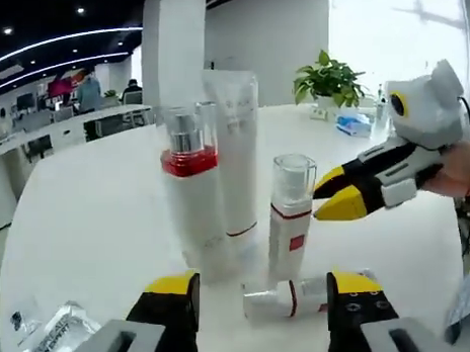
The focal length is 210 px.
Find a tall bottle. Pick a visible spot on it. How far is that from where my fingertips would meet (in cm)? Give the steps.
Where the fingertips would meet: pixel (255, 258), depth ≈ 12.4 cm
Tall bottle: pixel (190, 157), depth ≈ 14.2 cm
Forward = object depth - fingertip depth = 14.2 - 12.4 = 1.8 cm
Right of the fingertips ≈ -4.5 cm
Down from the fingertips ≈ -6.3 cm
Straight-line distance = sqrt(forward^2 + right^2 + down^2) = sqrt(1.8^2 + (-4.5)^2 + (-6.3)^2) = 7.9 cm
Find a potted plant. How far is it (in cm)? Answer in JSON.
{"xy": [329, 79], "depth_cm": 98.8}
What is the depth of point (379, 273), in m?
0.19
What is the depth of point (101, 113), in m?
1.97
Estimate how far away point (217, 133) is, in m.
0.16
